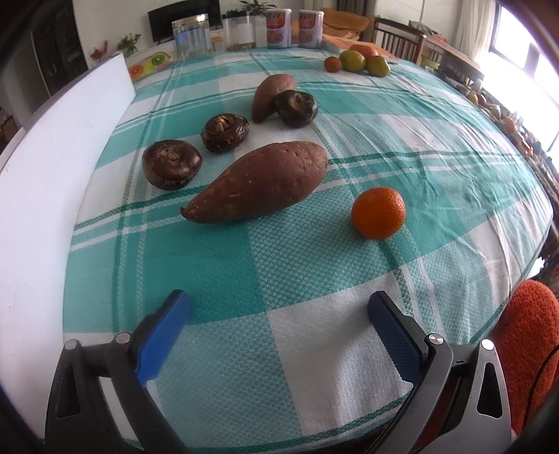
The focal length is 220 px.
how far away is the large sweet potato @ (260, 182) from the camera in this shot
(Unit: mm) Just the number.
114

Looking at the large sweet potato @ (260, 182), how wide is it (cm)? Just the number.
3.7

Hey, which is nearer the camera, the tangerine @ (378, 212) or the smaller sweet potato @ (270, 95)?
tangerine

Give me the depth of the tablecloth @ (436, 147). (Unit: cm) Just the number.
19.0

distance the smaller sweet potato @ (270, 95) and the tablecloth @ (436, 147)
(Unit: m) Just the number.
0.199

